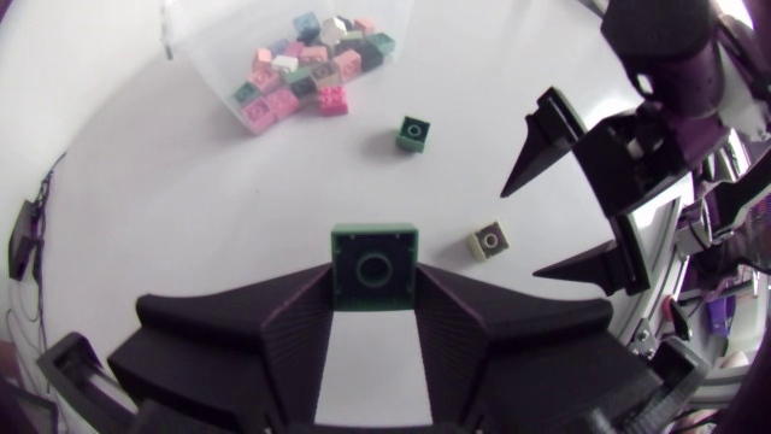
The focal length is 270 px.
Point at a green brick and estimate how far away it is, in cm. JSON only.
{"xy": [374, 247], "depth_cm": 10.4}
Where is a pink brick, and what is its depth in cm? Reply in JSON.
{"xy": [333, 98], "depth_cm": 30.8}
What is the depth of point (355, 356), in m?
0.226
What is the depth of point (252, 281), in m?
0.251
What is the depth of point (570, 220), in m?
0.274
